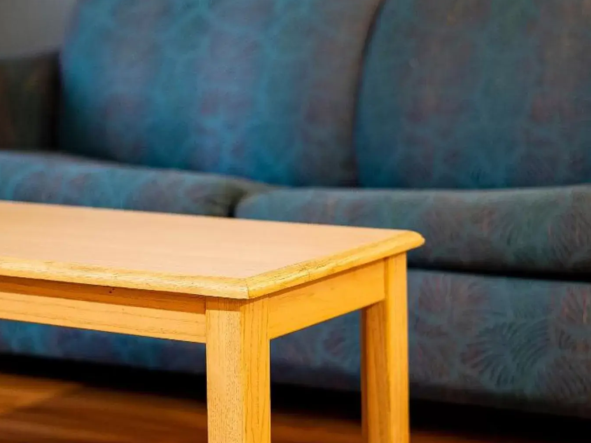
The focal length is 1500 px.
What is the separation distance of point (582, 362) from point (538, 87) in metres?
0.71

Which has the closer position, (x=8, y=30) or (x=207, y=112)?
(x=207, y=112)

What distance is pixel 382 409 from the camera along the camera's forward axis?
2152 mm

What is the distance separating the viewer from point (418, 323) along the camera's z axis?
2.61 meters

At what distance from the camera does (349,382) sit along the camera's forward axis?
2.71 metres

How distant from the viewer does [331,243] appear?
2.10 metres

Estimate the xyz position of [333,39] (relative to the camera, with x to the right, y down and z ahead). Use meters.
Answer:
(0.08, -0.40, 3.28)

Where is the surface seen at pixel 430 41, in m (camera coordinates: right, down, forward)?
(0.29, -0.38, 3.16)

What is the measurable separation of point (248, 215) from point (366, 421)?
0.71 m

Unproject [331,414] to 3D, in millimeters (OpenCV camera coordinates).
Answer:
(67, 363, 2815)

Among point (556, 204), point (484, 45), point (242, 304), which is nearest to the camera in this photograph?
point (242, 304)

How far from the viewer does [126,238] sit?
7.20 feet

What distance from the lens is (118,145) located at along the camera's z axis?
350cm

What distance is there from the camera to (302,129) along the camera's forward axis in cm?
326

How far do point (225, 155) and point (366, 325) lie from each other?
1.26 metres

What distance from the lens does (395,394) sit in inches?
84.7

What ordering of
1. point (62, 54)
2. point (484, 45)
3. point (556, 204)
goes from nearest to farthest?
point (556, 204), point (484, 45), point (62, 54)

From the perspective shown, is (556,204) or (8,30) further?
(8,30)

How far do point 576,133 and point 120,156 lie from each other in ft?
3.64

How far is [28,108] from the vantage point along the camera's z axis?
11.6 feet

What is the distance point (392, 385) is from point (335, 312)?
0.59 ft

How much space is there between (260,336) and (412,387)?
820 millimetres

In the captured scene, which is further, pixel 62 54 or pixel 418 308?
pixel 62 54
